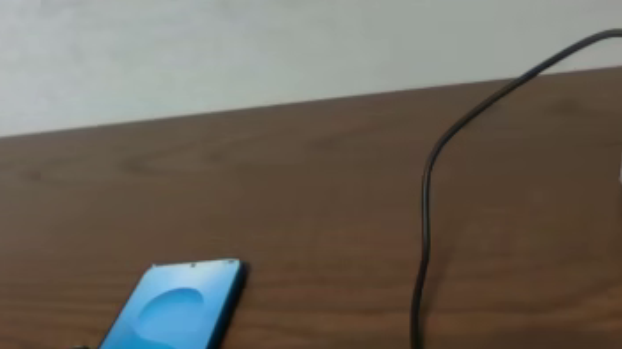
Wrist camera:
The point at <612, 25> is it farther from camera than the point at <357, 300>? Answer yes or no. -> Yes
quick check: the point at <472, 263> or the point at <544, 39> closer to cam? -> point at <472, 263>
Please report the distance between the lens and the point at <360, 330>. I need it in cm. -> 33.1
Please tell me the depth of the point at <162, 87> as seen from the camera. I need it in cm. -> 65.3
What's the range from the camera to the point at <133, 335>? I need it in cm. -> 35.9
